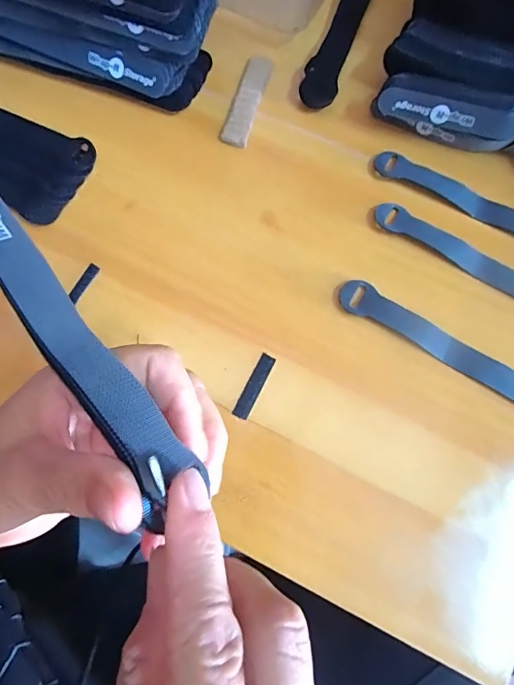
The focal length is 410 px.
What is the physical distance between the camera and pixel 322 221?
0.315m

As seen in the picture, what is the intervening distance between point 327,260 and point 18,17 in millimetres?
299

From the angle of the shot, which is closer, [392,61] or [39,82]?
[392,61]

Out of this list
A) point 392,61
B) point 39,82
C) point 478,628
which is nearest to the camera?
point 478,628

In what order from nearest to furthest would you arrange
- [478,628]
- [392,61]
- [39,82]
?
1. [478,628]
2. [392,61]
3. [39,82]

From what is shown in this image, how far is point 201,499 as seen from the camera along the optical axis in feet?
0.425

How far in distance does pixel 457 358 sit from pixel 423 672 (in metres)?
0.211

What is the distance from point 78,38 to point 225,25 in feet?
0.406

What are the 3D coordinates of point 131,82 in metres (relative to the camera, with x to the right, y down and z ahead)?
(-0.098, -0.203, 0.321)

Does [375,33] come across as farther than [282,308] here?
Yes

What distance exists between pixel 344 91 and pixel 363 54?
5.1 cm

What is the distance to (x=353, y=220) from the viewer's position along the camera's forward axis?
1.049 feet

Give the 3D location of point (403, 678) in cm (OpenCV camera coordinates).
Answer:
(9.8, 22.5, 27.5)

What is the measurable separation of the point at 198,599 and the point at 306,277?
0.750 ft

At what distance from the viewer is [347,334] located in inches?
11.34

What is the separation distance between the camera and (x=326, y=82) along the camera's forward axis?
0.328 metres

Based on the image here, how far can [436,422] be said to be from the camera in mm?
274

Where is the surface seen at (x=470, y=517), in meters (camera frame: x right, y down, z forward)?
(0.134, 0.110, 0.257)

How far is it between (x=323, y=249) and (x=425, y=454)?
0.161 m

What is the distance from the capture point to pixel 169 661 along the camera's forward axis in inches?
4.05

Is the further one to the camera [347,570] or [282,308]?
[282,308]

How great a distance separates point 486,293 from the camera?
30.4 cm

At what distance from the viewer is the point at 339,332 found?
0.288 meters
